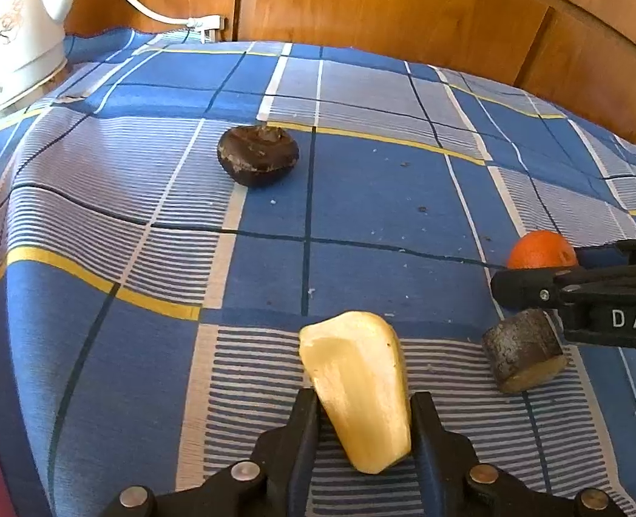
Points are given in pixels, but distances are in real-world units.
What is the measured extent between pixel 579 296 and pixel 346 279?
0.315 feet

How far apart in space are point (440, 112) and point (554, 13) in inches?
11.37

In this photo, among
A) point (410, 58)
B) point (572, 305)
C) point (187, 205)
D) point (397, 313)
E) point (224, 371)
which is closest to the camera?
point (572, 305)

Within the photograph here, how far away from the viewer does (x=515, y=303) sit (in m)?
0.155

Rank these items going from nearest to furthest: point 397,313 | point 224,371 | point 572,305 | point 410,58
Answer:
point 572,305 < point 224,371 < point 397,313 < point 410,58

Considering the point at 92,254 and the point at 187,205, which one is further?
the point at 187,205

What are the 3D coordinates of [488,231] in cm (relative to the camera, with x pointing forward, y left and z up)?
(20.4, -10.0, 1.8)

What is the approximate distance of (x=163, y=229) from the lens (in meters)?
0.167

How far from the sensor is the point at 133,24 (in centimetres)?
36.9

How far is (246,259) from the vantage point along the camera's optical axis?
0.163m

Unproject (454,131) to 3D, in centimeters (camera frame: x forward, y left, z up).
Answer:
(28.5, -11.0, 10.9)

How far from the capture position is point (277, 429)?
0.090 metres

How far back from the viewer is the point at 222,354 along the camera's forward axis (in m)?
0.129

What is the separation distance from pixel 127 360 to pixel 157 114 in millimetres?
188

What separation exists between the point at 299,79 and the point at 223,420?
287mm

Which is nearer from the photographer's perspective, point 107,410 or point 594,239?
point 107,410

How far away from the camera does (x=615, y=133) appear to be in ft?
1.547

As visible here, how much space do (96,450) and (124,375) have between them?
2.9 cm

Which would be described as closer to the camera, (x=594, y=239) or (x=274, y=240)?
(x=274, y=240)

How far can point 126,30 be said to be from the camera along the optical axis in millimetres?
372

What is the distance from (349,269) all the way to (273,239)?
0.125ft

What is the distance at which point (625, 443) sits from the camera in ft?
0.375

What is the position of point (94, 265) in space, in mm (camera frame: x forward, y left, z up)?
(136, 94, 0)
